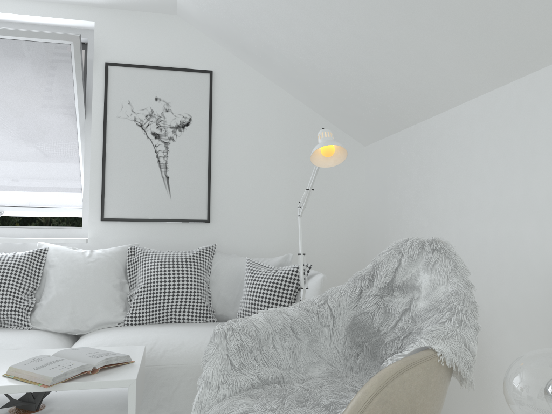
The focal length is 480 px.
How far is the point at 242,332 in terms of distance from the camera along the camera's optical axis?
159 cm

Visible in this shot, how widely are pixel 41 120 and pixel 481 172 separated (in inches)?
111

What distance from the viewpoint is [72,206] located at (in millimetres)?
3637

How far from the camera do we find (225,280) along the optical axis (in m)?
2.84

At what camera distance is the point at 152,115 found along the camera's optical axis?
328cm

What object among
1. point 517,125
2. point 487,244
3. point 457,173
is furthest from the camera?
point 457,173

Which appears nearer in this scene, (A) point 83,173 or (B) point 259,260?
(B) point 259,260

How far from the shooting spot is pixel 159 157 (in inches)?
129

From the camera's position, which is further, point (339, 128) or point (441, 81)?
point (339, 128)

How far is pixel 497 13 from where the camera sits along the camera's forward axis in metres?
1.73

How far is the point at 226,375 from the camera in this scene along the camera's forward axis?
5.00 ft

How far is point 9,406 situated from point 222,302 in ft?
4.53

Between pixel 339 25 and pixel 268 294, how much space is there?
4.62ft

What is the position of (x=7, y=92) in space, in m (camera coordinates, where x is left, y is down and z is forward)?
(1.79, -0.76, 3.19)

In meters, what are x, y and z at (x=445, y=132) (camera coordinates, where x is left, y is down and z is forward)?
(-0.89, -0.39, 2.51)

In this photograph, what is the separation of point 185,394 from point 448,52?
76.0 inches

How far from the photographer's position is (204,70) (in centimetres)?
336

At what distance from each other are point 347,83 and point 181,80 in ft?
3.93

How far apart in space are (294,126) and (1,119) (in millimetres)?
2016

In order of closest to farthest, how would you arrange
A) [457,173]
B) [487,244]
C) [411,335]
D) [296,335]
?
1. [411,335]
2. [296,335]
3. [487,244]
4. [457,173]

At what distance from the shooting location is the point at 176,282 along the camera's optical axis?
8.84ft

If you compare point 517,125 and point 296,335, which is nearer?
point 296,335

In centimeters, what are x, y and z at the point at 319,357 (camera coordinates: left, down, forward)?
(-16, 54, 171)
